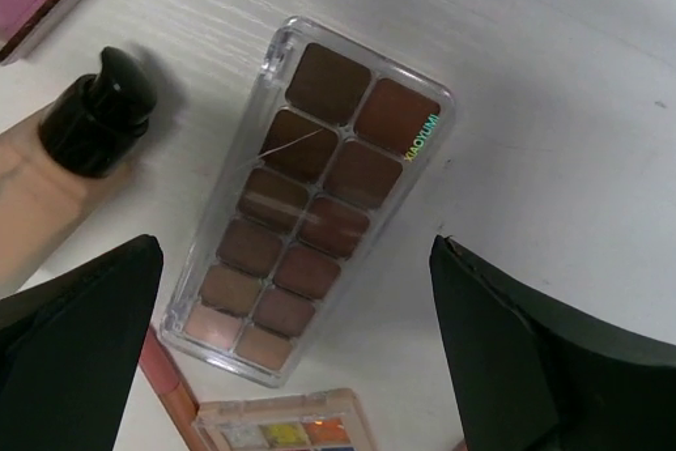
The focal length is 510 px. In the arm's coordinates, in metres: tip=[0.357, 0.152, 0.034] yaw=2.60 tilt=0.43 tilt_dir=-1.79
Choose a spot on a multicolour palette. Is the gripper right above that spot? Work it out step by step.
Multicolour palette: at (294, 446)
Going straight down, the gripper lands at: (305, 217)
Error right in the picture ≈ -0.005 m
Error up in the picture ≈ -0.120 m
Picture right, in the arm's axes = (cos(yaw), sin(yaw)) = (cos(2.60), sin(2.60)) = (-0.857, 0.516)
Picture up, in the arm's axes = (-sin(yaw), cos(yaw)) = (-0.516, -0.857)
Move = error right * picture right + error up * picture up = -0.005 * (-0.857, 0.516) + (-0.120) * (-0.516, -0.857) = (0.066, 0.100) m
New position = tip + move = (0.357, 0.152) + (0.066, 0.100) = (0.423, 0.252) m
Length of the move = sqrt(0.066^2 + 0.100^2) = 0.120 m
Lined up (within 0.02 m)? 0.120 >= 0.02, so no
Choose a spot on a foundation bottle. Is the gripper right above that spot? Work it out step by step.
Foundation bottle: at (47, 171)
Going straight down, the gripper lands at: (305, 217)
Error right in the picture ≈ -0.067 m
Error up in the picture ≈ 0.024 m
Picture right, in the arm's axes = (cos(yaw), sin(yaw)) = (cos(2.60), sin(2.60)) = (-0.857, 0.516)
Picture up, in the arm's axes = (-sin(yaw), cos(yaw)) = (-0.516, -0.857)
Move = error right * picture right + error up * picture up = -0.067 * (-0.857, 0.516) + 0.024 * (-0.516, -0.857) = (0.045, -0.055) m
New position = tip + move = (0.357, 0.152) + (0.045, -0.055) = (0.402, 0.097) m
Length of the move = sqrt(0.045^2 + (-0.055)^2) = 0.071 m
Lined up (within 0.02 m)? 0.071 >= 0.02, so no
